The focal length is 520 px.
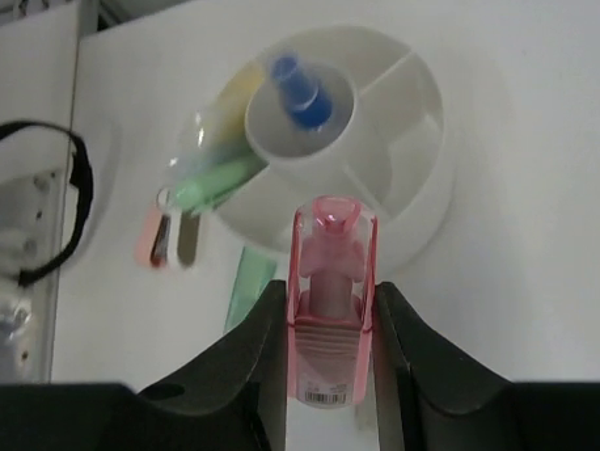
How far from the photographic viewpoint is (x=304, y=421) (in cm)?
33.4

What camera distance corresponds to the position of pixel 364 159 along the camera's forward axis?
280mm

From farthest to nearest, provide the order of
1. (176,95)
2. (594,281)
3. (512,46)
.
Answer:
(176,95) > (512,46) > (594,281)

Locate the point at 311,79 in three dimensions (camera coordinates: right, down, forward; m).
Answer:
(0.005, -0.069, 0.242)

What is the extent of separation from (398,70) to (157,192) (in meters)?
0.237

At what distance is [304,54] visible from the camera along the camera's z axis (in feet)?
1.089

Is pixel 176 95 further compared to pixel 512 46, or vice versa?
pixel 176 95

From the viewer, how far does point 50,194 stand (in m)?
0.464

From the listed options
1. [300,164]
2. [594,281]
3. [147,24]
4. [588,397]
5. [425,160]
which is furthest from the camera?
[147,24]

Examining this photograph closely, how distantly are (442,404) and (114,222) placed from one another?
41.7 centimetres

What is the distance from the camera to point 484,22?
0.383 metres

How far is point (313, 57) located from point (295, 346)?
245 mm

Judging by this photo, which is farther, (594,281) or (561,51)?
(561,51)

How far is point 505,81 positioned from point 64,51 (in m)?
0.422

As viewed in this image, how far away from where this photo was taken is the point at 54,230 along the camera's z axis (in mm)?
453

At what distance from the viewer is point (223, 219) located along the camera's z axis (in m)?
0.291

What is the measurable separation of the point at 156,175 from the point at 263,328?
1.183 feet

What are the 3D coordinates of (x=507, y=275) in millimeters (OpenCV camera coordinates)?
(132, 32, 319)

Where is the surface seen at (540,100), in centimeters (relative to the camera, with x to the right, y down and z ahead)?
(16.9, -8.8, 34.8)

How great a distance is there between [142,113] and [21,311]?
0.192 m

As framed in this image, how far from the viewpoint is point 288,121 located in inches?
10.81

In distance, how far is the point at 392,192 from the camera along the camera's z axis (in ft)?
1.139

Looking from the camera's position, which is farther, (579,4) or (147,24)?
(147,24)
